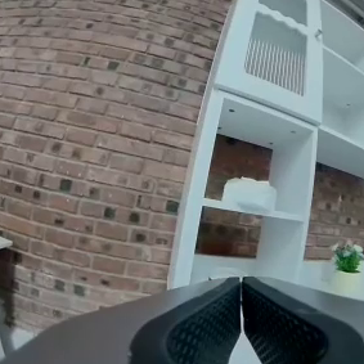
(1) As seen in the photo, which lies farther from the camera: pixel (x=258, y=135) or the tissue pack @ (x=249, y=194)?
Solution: It's pixel (x=258, y=135).
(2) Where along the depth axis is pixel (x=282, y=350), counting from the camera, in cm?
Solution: Maybe 6.0 cm.
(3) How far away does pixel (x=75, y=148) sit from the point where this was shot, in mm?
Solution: I'd say 669 mm.
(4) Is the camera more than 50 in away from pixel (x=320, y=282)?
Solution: No
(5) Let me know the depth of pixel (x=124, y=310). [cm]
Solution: About 7.5 cm.
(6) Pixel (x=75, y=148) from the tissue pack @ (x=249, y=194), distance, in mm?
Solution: They're about 599 mm apart.
